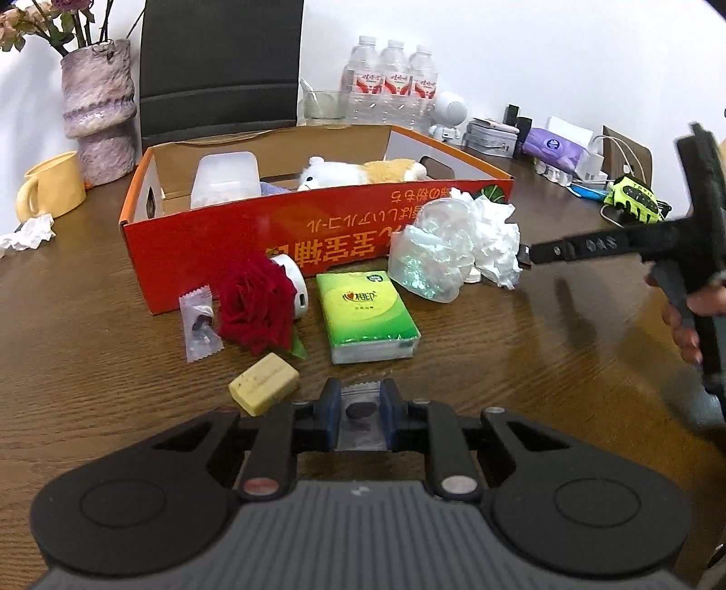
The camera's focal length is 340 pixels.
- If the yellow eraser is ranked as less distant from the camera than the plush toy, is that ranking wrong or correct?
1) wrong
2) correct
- 2)
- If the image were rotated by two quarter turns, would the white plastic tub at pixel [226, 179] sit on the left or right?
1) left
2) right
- 2)
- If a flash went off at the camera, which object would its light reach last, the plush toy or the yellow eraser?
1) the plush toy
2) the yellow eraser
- 1)
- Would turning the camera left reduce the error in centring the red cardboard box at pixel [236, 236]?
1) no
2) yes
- 2)
